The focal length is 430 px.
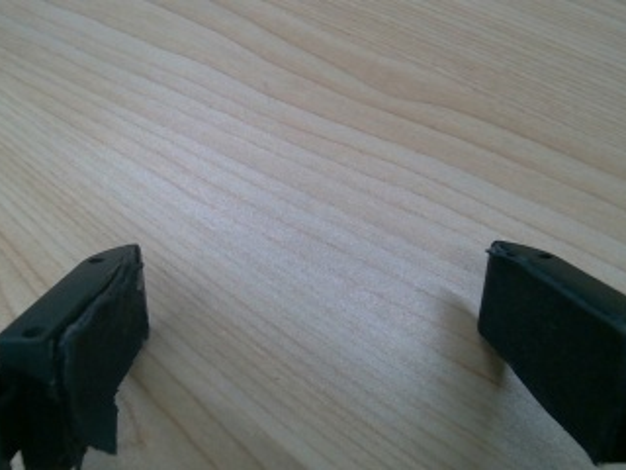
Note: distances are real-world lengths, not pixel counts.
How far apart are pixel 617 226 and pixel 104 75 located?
0.167m

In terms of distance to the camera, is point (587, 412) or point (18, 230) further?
point (18, 230)

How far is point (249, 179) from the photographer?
12.5cm

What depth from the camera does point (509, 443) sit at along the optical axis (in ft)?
0.322

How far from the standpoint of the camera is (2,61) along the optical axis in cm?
14.2

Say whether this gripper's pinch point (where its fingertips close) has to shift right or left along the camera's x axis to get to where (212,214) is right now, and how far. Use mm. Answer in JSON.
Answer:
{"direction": "left", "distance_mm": 28}

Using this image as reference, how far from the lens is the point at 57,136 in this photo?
0.128 metres

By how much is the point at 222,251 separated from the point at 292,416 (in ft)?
0.148

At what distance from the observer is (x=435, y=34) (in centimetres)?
16.1

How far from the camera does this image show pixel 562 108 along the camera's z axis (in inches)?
5.78

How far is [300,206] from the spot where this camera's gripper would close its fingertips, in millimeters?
18

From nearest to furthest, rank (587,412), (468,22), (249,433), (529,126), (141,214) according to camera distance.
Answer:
(587,412)
(249,433)
(141,214)
(529,126)
(468,22)

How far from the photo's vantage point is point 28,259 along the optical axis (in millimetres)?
108

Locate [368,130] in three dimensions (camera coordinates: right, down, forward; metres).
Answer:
(0.017, -0.033, 0.137)

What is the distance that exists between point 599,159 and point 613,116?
0.068 ft

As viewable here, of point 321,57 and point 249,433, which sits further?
point 321,57

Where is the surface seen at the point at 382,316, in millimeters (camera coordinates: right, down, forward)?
(17, 20, 109)

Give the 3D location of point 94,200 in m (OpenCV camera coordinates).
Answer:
(-0.063, -0.010, 0.118)

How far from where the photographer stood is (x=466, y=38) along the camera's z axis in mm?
161

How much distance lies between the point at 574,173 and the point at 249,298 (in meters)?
0.104

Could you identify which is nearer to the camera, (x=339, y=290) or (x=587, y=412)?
(x=587, y=412)

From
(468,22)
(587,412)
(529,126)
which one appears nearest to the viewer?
(587,412)

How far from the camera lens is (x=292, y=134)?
0.440 ft

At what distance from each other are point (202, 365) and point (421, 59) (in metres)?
0.125

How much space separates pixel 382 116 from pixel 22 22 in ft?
0.457

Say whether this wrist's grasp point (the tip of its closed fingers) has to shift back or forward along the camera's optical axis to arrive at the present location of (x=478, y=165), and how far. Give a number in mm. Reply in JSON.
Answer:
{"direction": "forward", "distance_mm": 20}

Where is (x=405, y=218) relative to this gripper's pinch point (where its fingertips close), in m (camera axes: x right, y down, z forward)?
(0.026, -0.011, 0.010)
